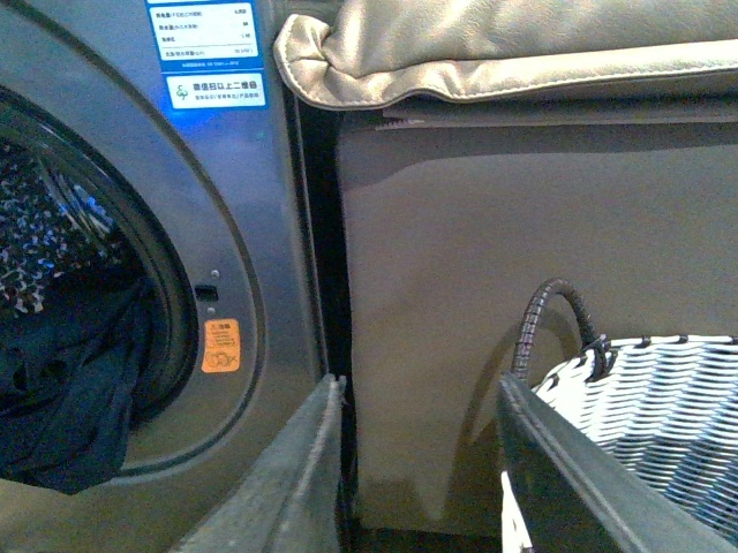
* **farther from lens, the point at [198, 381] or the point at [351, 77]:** point at [198, 381]
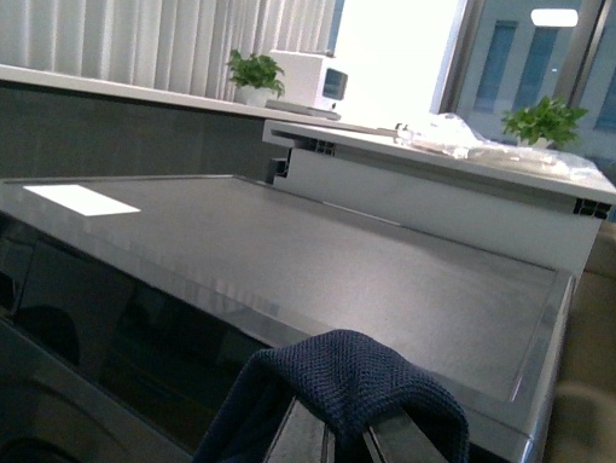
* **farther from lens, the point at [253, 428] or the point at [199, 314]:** point at [199, 314]
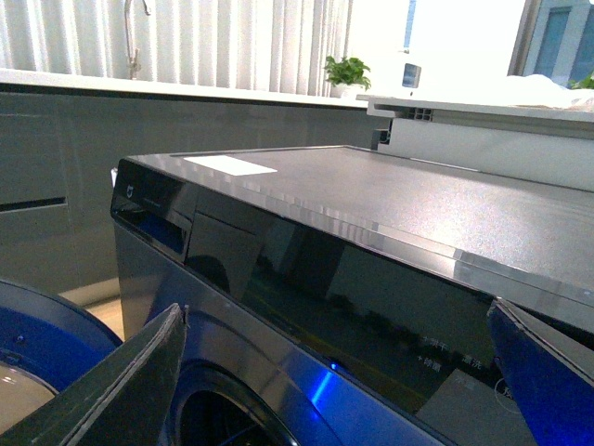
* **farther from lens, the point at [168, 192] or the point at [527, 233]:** point at [168, 192]
